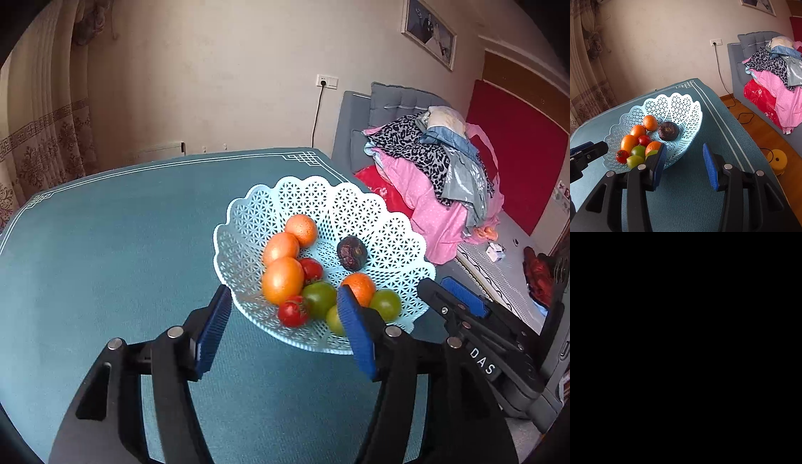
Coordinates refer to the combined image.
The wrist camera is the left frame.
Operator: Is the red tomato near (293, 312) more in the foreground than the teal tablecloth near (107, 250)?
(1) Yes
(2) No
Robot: 1
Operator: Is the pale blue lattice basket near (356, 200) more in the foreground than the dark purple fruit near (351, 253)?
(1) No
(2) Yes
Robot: 1
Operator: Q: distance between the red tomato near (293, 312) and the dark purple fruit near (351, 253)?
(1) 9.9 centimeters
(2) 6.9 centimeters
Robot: 1
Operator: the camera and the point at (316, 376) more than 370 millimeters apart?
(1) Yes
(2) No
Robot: 2
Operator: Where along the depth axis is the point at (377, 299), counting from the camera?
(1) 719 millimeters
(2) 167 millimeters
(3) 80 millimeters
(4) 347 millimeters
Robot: 2
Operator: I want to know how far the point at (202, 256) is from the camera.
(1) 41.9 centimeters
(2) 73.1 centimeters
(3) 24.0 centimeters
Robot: 3
